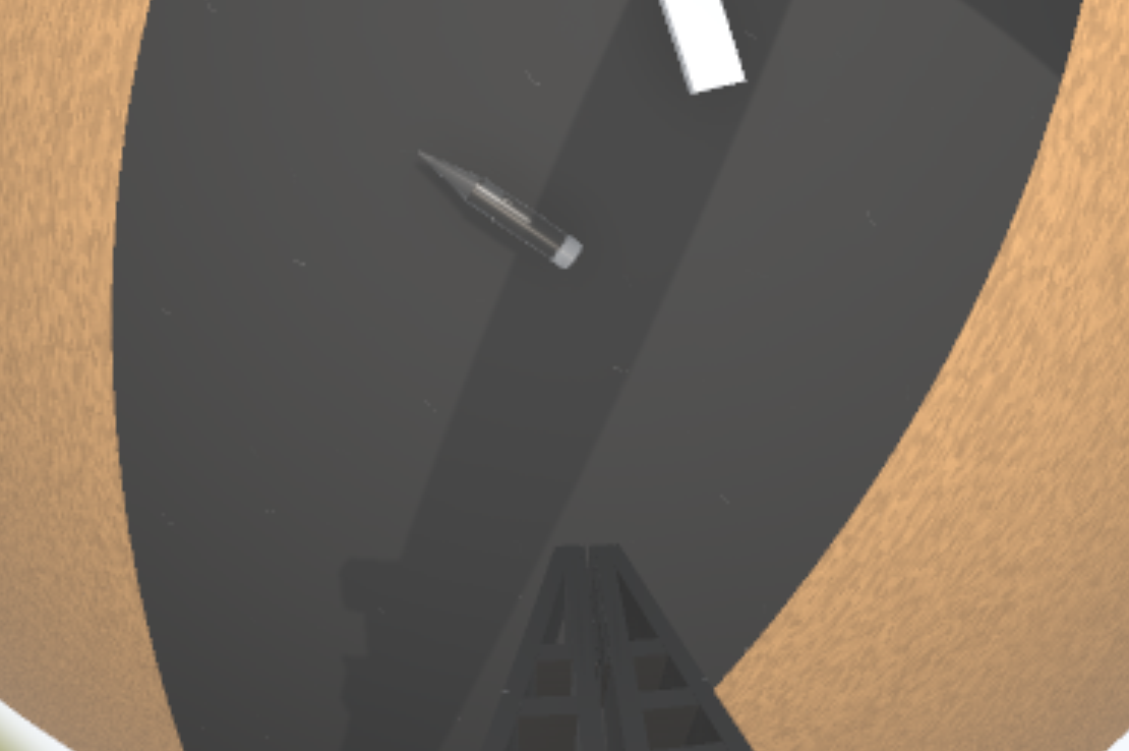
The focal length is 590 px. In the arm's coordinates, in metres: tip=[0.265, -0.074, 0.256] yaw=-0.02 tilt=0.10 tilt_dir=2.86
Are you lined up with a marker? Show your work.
Marker: pixel (508, 212)
Going straight down, the gripper lands at: (587, 237)
Gap right in the image ~ -0.047 m
Gap up in the image ~ 0.019 m
Image right, in the arm's axes = (cos(yaw), sin(yaw)) = (cos(-0.02), sin(-0.02)) = (1.000, -0.020)
Image up, in the arm's axes = (-sin(yaw), cos(yaw)) = (0.020, 1.000)
Move = gap right * image right + gap up * image up = -0.047 * (1.000, -0.020) + 0.019 * (0.020, 1.000) = (-0.047, 0.020) m
Target = tip + move = (0.265, -0.074) + (-0.047, 0.020) = (0.218, -0.054) m
Distance to move = sqrt((-0.047)**2 + 0.020**2) = 0.051 m
Lined up (within 0.02 m)? 0.051 >= 0.02, so no
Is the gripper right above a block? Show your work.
Block: pixel (700, 29)
Going straight down, the gripper lands at: (587, 237)
Gap right in the image ~ 0.063 m
Gap up in the image ~ 0.133 m
Image right, in the arm's axes = (cos(yaw), sin(yaw)) = (cos(-0.02), sin(-0.02)) = (1.000, -0.020)
Image up, in the arm's axes = (-sin(yaw), cos(yaw)) = (0.020, 1.000)
Move = gap right * image right + gap up * image up = 0.063 * (1.000, -0.020) + 0.133 * (0.020, 1.000) = (0.066, 0.132) m
Target = tip + move = (0.265, -0.074) + (0.066, 0.132) = (0.331, 0.058) m
Distance to move = sqrt(0.066**2 + 0.132**2) = 0.148 m
Lined up (within 0.02 m)? 0.148 >= 0.02, so no
